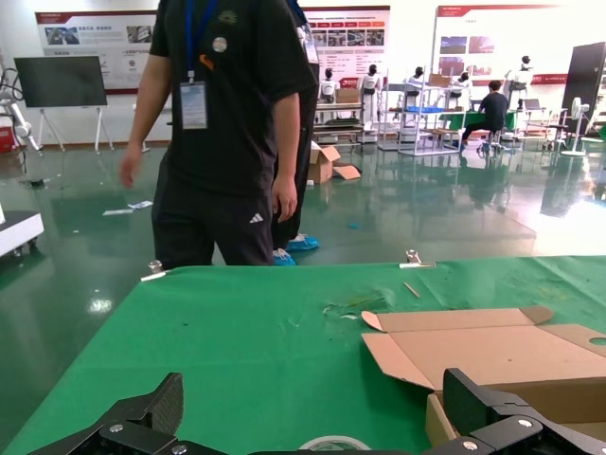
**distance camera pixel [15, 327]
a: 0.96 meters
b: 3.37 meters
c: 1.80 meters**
c: 1.80 meters

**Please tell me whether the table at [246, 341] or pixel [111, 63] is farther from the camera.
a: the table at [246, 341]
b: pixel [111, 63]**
b: pixel [111, 63]

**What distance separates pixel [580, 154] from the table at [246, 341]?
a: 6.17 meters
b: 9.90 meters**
a: 6.17 meters

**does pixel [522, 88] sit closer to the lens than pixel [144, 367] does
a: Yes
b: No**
b: No

